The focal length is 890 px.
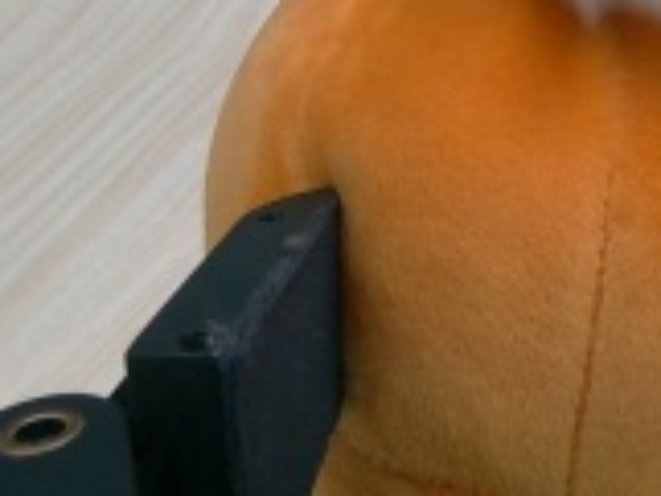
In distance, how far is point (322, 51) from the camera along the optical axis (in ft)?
0.302

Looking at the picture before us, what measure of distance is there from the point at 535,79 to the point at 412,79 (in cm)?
1.2

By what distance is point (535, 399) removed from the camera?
0.267ft

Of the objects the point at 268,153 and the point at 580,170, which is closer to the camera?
the point at 580,170

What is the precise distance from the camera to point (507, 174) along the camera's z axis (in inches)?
3.13

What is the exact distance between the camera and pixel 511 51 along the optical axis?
3.13 inches

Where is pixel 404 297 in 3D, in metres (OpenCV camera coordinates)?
(0.007, 0.005, 0.086)

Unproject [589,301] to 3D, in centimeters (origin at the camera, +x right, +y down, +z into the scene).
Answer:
(2.3, 0.5, 7.8)

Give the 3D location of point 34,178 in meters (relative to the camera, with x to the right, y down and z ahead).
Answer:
(-0.072, -0.018, 0.247)

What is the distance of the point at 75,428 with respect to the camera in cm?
7.0

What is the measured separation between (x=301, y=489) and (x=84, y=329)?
14.0cm

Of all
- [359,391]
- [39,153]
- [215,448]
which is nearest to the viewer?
[215,448]

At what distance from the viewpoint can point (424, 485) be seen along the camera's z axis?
0.090 meters

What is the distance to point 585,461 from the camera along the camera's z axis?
81 millimetres

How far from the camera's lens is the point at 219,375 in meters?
0.069

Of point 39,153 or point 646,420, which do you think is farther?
point 39,153

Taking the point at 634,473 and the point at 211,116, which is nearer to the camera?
the point at 634,473

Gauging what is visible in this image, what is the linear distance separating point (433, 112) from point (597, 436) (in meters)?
0.034

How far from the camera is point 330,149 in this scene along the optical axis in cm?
9.0

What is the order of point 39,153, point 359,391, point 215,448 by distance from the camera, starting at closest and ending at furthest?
1. point 215,448
2. point 359,391
3. point 39,153
